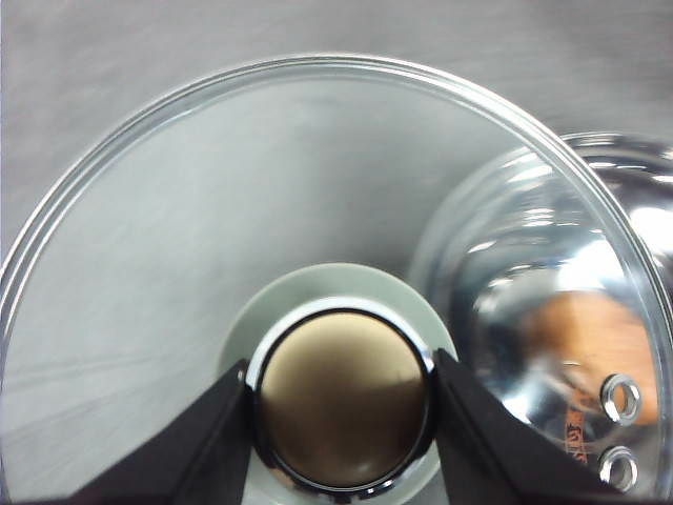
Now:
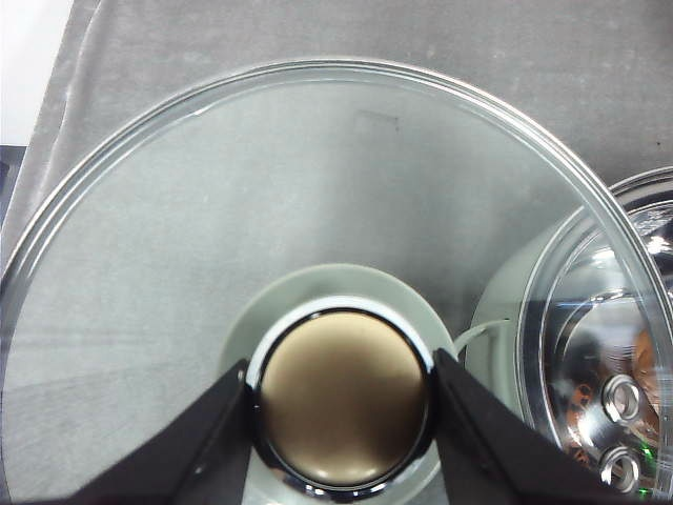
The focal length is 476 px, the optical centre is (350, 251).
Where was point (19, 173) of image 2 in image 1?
out of view
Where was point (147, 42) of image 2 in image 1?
[46, 79]
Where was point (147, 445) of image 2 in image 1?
on the gripper
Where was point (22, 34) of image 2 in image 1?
out of view
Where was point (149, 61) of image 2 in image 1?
[50, 98]
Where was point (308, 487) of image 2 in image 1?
moved
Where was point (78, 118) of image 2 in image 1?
out of view
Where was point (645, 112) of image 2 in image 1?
[541, 89]
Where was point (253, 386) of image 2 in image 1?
on the gripper
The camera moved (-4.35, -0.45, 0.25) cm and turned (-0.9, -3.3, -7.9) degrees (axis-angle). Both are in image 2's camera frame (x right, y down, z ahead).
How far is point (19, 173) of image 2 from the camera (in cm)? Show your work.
In image 1: out of view, so can't triangulate
Estimated depth ≈ 45.8 cm
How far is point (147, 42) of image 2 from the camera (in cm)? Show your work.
In image 1: (46, 79)
Lens distortion: small
Corrected for the turn = (46, 79) rotated by (0.9, 3.3, 7.9) degrees = (107, 39)
Disparity in x = 107 - 147 = -40 px
Pixels from centre = 107 - 350 = -243 px
Depth = (focal length × move right - pixels from centre × move ahead) / disparity = (476 × (-4.35) - (-243) × 0.25) / (-40) = (-2070.6 - (-60.75)) / (-40) = -2009.85 / (-40) = 50.2 cm
